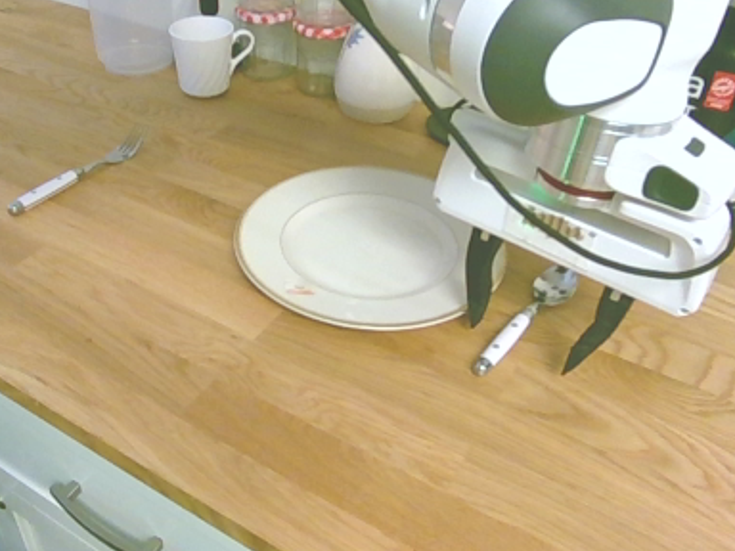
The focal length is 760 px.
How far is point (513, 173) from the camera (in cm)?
52.8
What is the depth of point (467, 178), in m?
0.55
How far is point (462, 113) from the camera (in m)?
0.55
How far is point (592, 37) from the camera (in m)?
0.36
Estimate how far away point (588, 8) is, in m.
0.36
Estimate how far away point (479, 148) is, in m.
0.53
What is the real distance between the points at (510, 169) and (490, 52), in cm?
17.3
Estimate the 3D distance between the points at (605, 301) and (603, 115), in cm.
14.9
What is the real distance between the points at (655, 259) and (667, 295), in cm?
2.6
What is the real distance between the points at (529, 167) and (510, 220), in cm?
4.5
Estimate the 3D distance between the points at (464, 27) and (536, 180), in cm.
17.2
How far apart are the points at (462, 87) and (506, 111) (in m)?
0.03
